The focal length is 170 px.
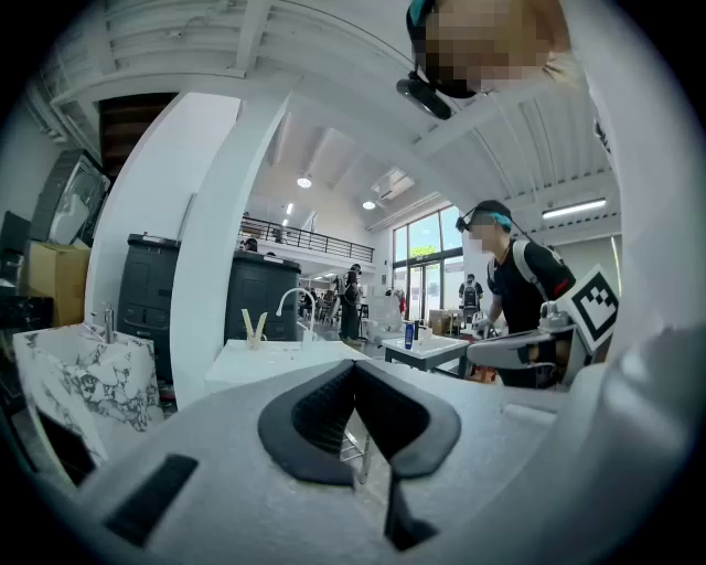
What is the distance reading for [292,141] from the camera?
4.193 metres

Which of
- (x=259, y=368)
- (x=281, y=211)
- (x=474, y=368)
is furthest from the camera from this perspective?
(x=281, y=211)

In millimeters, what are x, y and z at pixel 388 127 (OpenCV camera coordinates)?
(372, -1575, 1353)

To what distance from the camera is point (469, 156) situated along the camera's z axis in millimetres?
1546

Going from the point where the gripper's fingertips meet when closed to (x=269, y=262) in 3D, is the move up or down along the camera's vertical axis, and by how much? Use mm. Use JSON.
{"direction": "up", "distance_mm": 163}

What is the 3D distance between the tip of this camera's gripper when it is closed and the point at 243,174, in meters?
1.005

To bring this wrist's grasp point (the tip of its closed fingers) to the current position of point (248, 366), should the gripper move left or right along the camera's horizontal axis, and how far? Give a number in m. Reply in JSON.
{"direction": "left", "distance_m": 0.434}

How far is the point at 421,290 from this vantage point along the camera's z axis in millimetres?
5895

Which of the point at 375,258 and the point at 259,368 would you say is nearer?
the point at 259,368

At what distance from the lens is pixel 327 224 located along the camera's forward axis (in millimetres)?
6350

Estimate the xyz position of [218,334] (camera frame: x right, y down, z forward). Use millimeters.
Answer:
(-675, 281, 686)

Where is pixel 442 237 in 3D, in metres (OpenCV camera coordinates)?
(3.162, -1.460, 5.361)

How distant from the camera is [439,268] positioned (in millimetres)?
5454

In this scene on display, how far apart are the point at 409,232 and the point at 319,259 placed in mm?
3866

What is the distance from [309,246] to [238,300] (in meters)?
5.488

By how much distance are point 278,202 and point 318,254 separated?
7.923ft

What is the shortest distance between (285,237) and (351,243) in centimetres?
262.3

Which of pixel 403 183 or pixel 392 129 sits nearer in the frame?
pixel 392 129

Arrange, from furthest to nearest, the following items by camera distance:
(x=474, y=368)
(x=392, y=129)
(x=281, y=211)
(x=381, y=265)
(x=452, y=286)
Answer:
(x=381, y=265), (x=281, y=211), (x=452, y=286), (x=474, y=368), (x=392, y=129)

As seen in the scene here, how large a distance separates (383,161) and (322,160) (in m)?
2.030

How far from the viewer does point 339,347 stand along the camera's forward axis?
100.8 cm

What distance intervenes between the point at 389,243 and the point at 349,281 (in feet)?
16.157

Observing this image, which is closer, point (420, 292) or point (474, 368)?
point (474, 368)

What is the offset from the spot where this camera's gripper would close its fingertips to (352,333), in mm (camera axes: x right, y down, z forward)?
(-16, 960, 2892)

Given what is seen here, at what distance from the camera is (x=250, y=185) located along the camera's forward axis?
87.7 centimetres

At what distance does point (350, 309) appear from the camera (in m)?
2.958

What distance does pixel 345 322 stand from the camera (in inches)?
118.42
